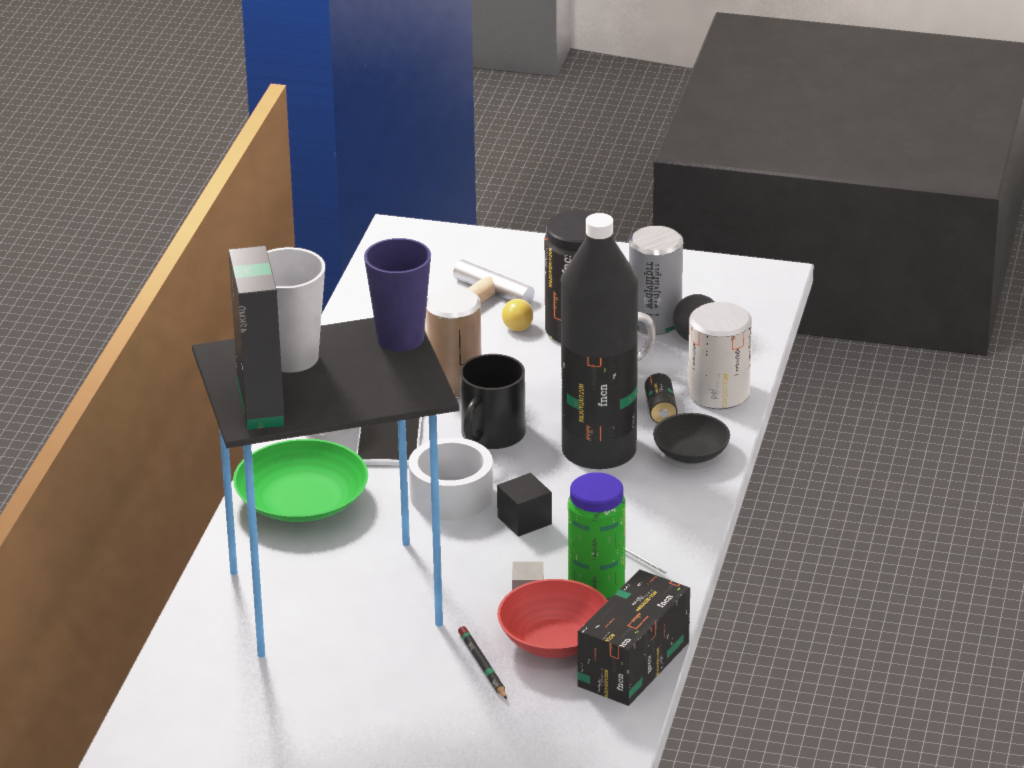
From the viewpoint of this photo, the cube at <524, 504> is 381 centimetres away.
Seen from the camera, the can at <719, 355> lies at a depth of 399 centimetres.
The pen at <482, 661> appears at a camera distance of 363 centimetres.
